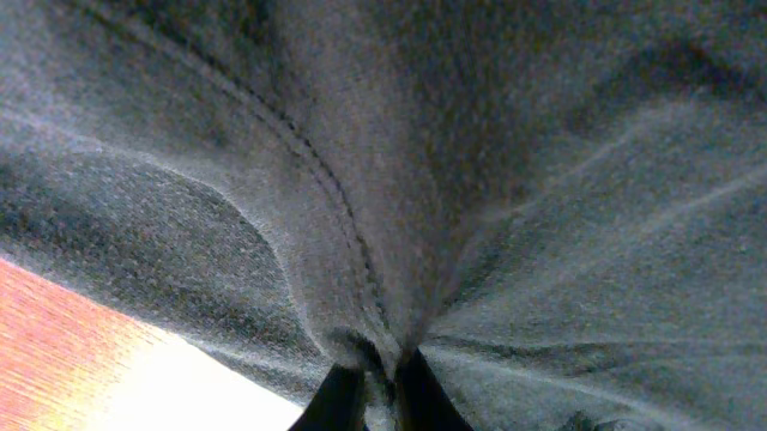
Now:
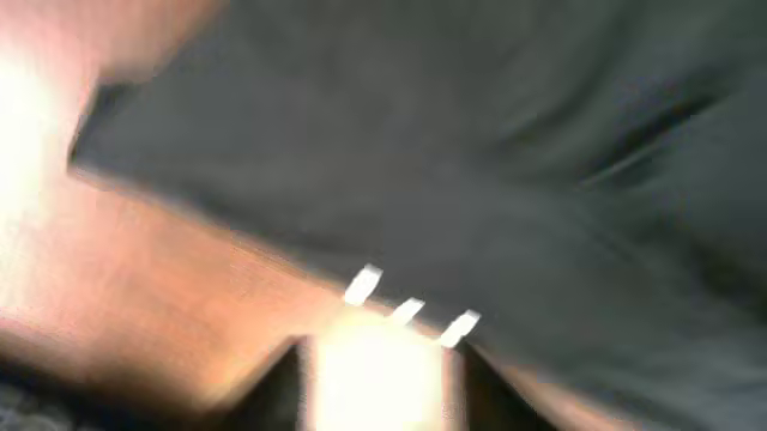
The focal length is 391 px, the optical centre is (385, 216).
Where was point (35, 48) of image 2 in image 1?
out of view
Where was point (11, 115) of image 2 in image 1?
out of view
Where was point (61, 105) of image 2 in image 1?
out of view
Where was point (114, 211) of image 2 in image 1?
out of view
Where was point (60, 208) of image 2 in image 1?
out of view
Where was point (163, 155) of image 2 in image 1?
out of view
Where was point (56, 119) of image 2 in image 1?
out of view
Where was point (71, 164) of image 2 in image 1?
out of view
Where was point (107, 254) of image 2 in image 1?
out of view
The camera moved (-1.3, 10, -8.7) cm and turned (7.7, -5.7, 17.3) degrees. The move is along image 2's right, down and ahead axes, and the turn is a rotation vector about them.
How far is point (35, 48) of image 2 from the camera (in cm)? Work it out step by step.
Same point in image 1: out of view, so can't triangulate
Estimated depth ≈ 16.5 cm
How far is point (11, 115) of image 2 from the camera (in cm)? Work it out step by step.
Same point in image 1: out of view, so can't triangulate
Estimated depth ≈ 17.4 cm
